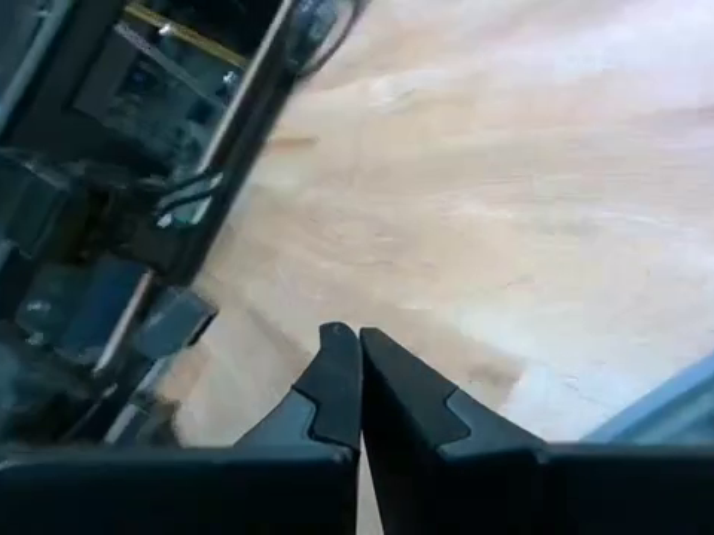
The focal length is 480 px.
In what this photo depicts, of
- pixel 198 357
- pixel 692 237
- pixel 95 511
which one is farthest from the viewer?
pixel 198 357

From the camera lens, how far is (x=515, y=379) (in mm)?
156

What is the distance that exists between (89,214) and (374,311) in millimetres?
282

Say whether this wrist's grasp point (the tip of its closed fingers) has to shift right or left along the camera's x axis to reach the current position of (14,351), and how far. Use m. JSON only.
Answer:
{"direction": "left", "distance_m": 0.157}

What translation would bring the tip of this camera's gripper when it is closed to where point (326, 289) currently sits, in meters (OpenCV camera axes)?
(-0.018, -0.007, 0.147)

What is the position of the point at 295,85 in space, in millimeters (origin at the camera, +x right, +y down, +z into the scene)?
(-55, -161, 424)

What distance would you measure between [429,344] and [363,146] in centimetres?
14.4

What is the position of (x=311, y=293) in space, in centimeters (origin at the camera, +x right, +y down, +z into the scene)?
(-2.5, 1.4, 26.5)

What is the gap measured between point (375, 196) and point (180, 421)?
0.209 metres

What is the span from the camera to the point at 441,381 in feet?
0.258

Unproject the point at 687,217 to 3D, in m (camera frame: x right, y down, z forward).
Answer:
(0.089, -0.013, 0.137)

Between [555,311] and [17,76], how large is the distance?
795 mm

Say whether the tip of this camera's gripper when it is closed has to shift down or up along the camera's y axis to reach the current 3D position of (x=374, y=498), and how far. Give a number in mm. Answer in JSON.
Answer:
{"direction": "down", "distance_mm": 66}

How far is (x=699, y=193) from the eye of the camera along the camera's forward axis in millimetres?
138

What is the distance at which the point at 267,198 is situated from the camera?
36.8 centimetres

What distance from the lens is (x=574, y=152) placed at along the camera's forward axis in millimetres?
174

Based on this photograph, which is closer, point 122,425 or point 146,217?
point 122,425

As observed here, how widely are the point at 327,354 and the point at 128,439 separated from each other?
170 mm

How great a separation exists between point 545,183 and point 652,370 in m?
0.075

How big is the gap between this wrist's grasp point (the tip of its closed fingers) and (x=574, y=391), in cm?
6.9

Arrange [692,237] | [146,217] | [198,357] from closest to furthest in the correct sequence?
1. [692,237]
2. [198,357]
3. [146,217]

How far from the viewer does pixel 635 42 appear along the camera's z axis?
17.3 cm

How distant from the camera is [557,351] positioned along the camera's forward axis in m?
0.149

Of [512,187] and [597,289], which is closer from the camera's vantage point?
[597,289]

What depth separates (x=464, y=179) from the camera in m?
0.210

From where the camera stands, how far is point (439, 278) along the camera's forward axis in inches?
7.78

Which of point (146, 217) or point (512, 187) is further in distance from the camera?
point (146, 217)
